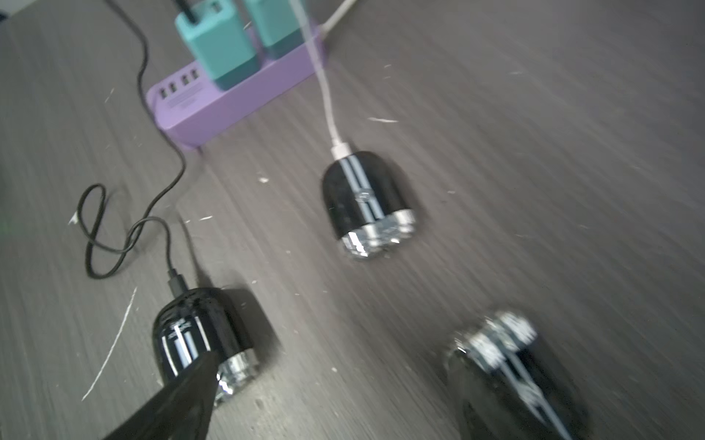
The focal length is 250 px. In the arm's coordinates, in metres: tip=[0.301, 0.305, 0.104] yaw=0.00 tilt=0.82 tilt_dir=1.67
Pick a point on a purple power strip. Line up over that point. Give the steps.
Purple power strip: at (196, 110)
Spot straight below the gripper: (355, 343)
Gap right in the image ≈ -0.127 m
Gap up in the image ≈ 0.166 m
Image right, in the arm's axes = (cos(yaw), sin(yaw)) = (cos(0.00), sin(0.00)) = (1.000, 0.000)
Image up, in the arm's axes = (-sin(yaw), cos(yaw)) = (0.000, 1.000)
Move = gap right · image right + gap up · image up = -0.127 · (1.000, 0.000) + 0.166 · (0.000, 1.000) = (-0.127, 0.166) m
New position = tip + move = (0.301, 0.305) + (-0.127, 0.166) = (0.174, 0.471) m
Distance to move = √((-0.127)² + 0.166²) = 0.209 m
Already lined up (within 0.02 m)? 0.209 ≥ 0.02, so no
